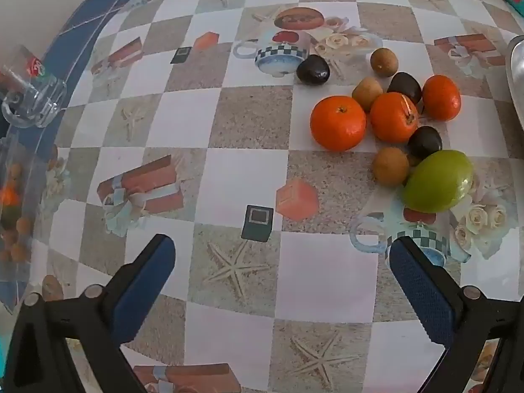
Q1. Turned a quarter turn clockwise, would the dark round fruit located at <314, 70> sit above the green apple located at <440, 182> in the picture?
A1. Yes

Q2. Which way would a fan aimed from the dark round fruit located at <314, 70> at the green apple push the air, left or right as seen by the camera?
A2. Right

Q3. If the image is read out row by row starting from the top, is the green apple reached after the dark round fruit located at <314, 70>?
A3. Yes

